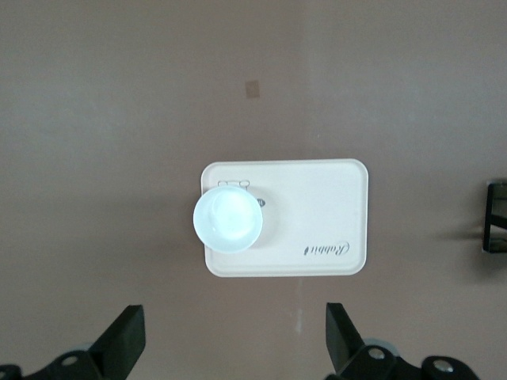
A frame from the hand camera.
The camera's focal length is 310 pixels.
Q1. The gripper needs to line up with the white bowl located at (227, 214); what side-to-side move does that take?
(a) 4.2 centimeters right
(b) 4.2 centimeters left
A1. b

